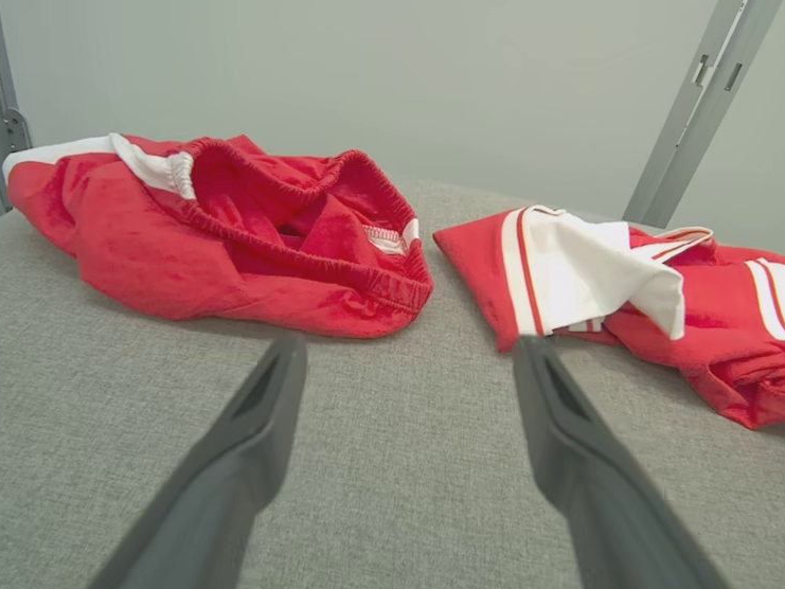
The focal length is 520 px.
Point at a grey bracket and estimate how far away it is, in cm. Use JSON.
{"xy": [706, 89], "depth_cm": 69.3}
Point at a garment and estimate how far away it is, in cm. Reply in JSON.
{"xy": [207, 227], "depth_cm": 26.6}
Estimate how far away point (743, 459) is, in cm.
24.9
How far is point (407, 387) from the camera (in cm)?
25.3
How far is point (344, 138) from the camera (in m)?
0.78
